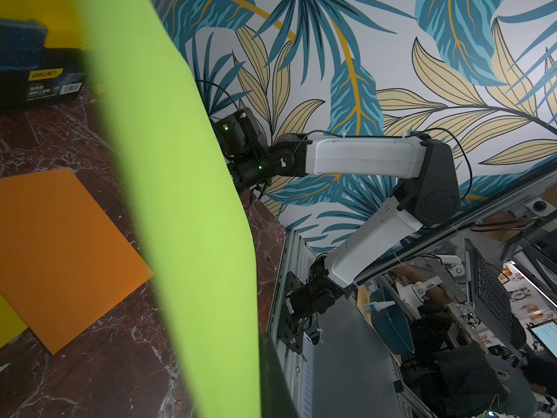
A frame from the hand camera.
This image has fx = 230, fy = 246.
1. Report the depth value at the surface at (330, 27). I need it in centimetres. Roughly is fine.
61 cm
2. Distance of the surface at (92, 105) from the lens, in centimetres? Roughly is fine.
45 cm
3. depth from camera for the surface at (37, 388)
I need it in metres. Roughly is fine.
0.21 m
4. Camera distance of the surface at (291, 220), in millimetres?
861 mm
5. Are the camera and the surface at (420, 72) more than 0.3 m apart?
Yes
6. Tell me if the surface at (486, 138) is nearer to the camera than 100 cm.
Yes
